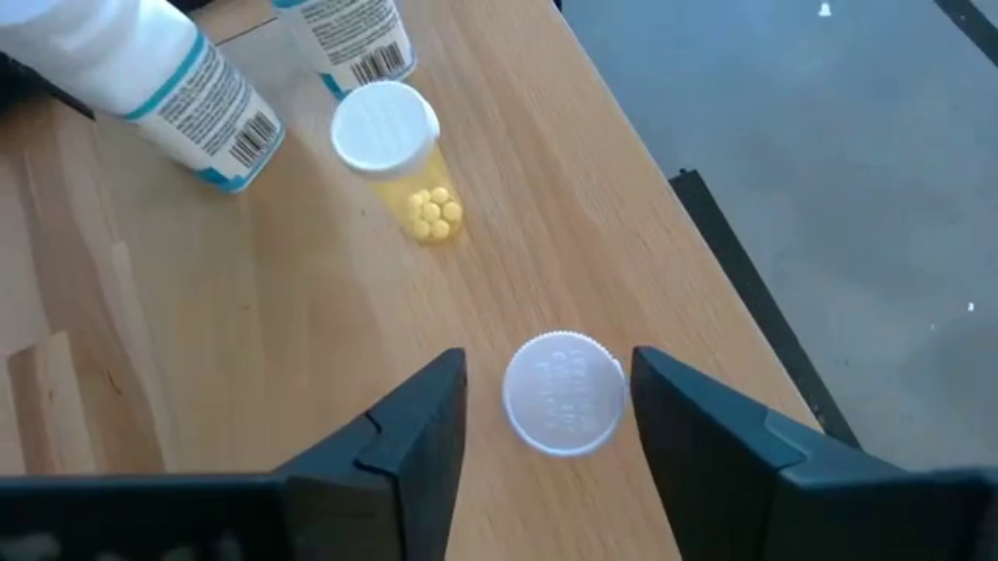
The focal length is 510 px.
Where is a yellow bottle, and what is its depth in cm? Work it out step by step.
Position in the image: (385, 125)
Edges: (375, 189), (438, 132)
Apparent size = √((438 − 375)² + (189 − 132)²) = 85 px
Actual size ≈ 2.3 cm
Distance = focal length × actual size / apparent size = 510 × 2.3 / 85 = 13.8 cm
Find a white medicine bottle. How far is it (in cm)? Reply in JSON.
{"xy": [122, 52], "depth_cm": 13.8}
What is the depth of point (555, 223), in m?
0.181
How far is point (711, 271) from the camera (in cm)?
17.3
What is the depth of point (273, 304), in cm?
18.2
